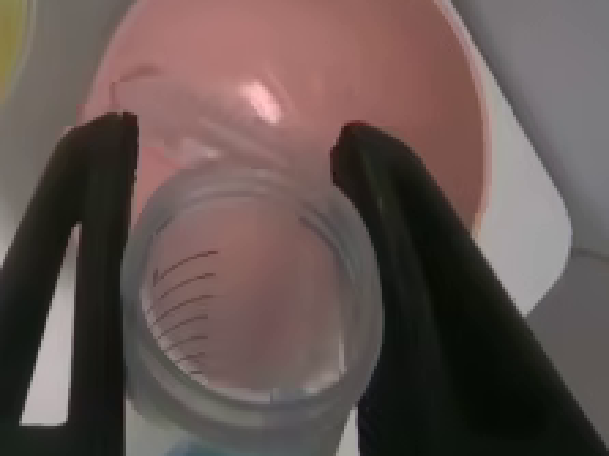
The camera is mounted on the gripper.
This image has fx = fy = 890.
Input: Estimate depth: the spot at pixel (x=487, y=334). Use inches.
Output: 3.6in
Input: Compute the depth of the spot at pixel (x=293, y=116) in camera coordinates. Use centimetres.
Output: 33.6cm
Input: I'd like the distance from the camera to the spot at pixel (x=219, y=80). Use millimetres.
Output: 323mm
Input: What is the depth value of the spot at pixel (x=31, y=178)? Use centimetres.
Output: 30.5cm
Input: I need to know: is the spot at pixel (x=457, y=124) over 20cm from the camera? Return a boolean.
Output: true
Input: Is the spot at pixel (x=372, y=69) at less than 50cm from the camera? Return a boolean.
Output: true
